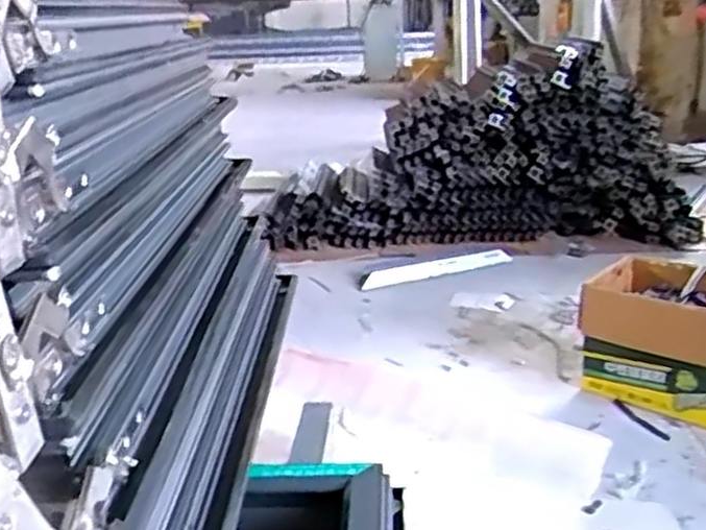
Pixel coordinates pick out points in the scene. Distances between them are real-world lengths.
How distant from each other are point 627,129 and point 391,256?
0.83 meters

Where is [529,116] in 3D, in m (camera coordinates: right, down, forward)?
(0.539, -0.455, 2.424)

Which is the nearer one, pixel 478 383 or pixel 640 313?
pixel 640 313

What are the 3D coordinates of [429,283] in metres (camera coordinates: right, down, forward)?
(0.220, 0.053, 2.287)

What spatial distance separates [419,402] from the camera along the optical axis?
165.5cm

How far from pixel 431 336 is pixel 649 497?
75.1 centimetres

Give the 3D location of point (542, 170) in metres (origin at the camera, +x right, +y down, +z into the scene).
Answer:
(0.607, -0.302, 2.534)

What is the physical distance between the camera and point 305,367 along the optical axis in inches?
66.87

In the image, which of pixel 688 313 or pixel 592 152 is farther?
pixel 592 152

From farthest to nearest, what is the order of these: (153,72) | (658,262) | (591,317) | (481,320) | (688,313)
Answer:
1. (481,320)
2. (658,262)
3. (591,317)
4. (688,313)
5. (153,72)

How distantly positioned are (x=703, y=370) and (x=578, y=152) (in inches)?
46.61

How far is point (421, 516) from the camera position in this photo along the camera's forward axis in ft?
4.22

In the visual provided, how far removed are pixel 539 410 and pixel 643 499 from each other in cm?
32.1

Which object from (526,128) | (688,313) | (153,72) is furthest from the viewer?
(526,128)

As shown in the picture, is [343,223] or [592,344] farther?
[343,223]

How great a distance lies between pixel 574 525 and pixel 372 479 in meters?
0.52

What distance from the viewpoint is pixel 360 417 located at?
5.018 ft

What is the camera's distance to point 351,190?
265.4 centimetres

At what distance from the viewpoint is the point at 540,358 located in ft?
5.92

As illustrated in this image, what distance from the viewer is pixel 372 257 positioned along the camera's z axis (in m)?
2.52

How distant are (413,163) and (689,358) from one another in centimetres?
125.7

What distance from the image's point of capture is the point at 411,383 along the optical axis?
5.673 ft

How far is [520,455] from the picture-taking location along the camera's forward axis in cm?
144.2
